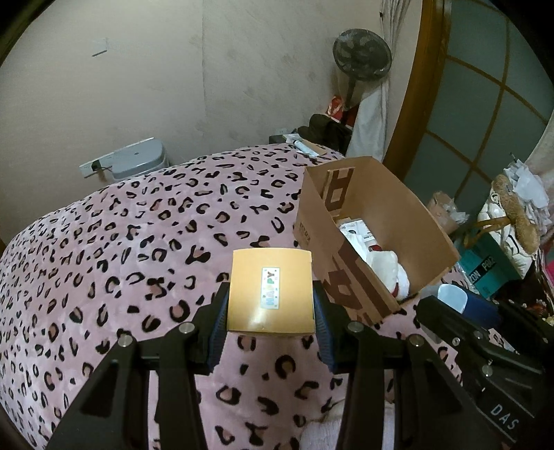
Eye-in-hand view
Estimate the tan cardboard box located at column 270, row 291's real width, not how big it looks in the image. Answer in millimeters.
41
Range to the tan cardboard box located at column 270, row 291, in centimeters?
10.1
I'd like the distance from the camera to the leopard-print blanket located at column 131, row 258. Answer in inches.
13.5
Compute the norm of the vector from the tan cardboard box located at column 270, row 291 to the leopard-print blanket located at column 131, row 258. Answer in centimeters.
36.1
